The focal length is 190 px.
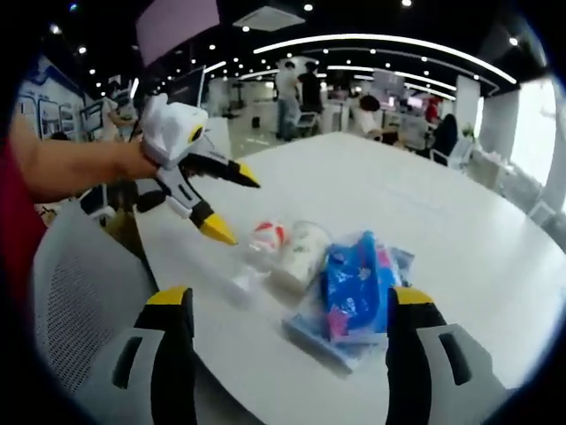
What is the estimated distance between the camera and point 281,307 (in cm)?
22.7

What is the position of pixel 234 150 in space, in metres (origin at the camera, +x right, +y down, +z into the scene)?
(-0.943, -1.045, 3.206)

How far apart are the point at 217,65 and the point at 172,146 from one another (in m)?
5.92

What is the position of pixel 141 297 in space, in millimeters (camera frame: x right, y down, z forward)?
(-226, 139, 201)

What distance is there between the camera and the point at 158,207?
0.42 metres

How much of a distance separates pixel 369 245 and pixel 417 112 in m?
5.56

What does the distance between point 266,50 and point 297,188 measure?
18.329ft

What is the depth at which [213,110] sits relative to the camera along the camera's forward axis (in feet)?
14.12

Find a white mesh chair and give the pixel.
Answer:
[80,292]

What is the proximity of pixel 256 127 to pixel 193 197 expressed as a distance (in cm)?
494.3

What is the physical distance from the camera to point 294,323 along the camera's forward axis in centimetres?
18.6

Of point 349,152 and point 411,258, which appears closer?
point 411,258

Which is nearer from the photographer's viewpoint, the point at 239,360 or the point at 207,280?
the point at 239,360

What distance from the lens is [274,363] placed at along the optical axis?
16.1 cm

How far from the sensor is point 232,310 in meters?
0.22

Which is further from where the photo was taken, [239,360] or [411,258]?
[411,258]

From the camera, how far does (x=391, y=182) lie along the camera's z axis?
0.54 meters

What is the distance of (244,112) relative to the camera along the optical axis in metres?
4.51
